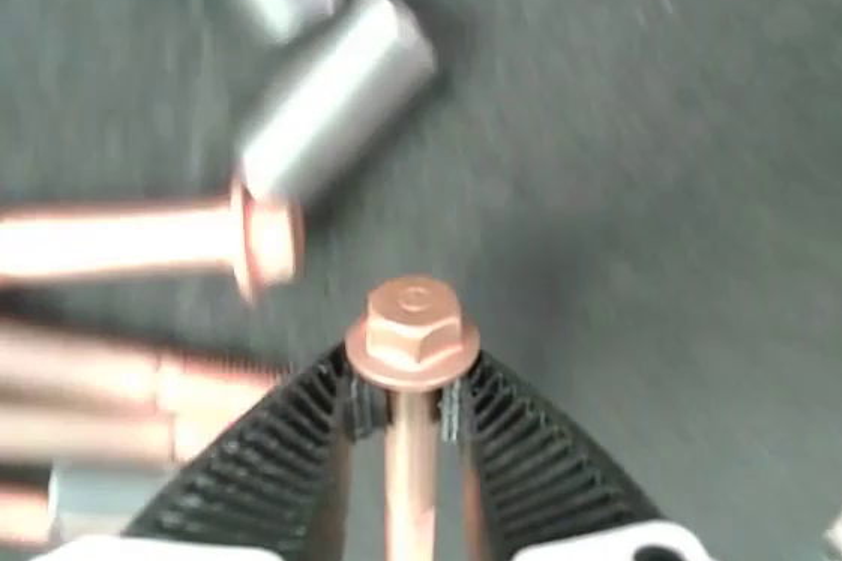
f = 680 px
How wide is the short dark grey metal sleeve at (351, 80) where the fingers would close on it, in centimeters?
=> It measures about 2.0 centimeters.
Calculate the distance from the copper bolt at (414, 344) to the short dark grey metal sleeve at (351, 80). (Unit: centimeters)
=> It comes to 4.9 centimeters.
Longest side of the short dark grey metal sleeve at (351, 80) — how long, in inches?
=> It comes to about 1.8 inches.
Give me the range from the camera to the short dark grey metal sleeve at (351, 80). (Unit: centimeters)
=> 12.3 centimeters or so.
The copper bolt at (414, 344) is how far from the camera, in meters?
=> Roughly 0.112 meters.
